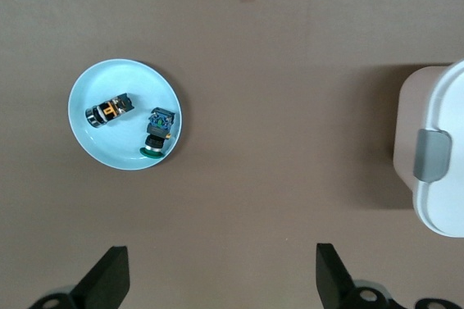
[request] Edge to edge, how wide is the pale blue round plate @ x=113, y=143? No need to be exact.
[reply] 7in
